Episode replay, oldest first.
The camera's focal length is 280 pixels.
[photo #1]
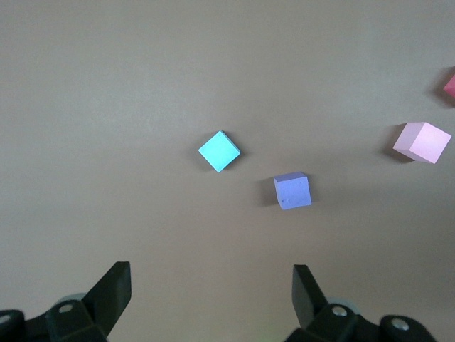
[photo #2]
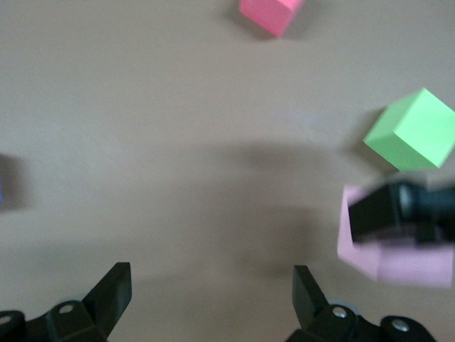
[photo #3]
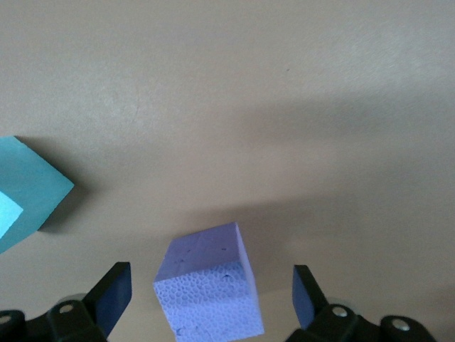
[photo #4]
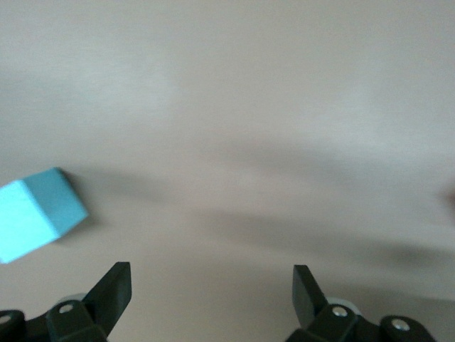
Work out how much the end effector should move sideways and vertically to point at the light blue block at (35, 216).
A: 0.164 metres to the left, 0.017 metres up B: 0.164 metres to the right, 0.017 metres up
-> A: 0.164 metres to the left, 0.017 metres up
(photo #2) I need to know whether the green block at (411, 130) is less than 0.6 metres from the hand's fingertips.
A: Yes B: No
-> A: Yes
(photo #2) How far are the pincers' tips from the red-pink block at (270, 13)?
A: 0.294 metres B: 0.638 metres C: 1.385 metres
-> A: 0.294 metres
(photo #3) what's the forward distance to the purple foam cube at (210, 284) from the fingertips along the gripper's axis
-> 0.017 metres.
